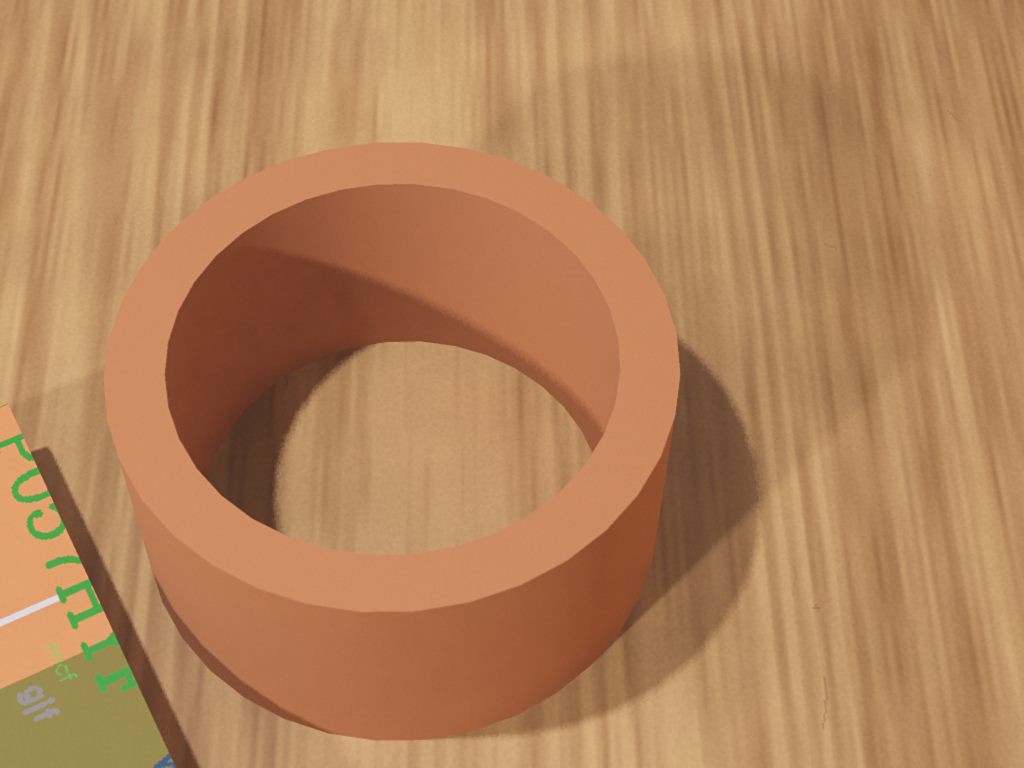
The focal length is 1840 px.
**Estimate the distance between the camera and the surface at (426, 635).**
approximately 28.9 cm

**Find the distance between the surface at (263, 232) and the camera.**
approximately 32.8 cm

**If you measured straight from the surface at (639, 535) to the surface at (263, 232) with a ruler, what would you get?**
approximately 8.6 cm

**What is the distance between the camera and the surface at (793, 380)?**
approximately 36.6 cm

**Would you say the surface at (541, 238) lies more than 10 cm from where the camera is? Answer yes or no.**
yes

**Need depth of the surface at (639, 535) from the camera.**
approximately 31.1 cm

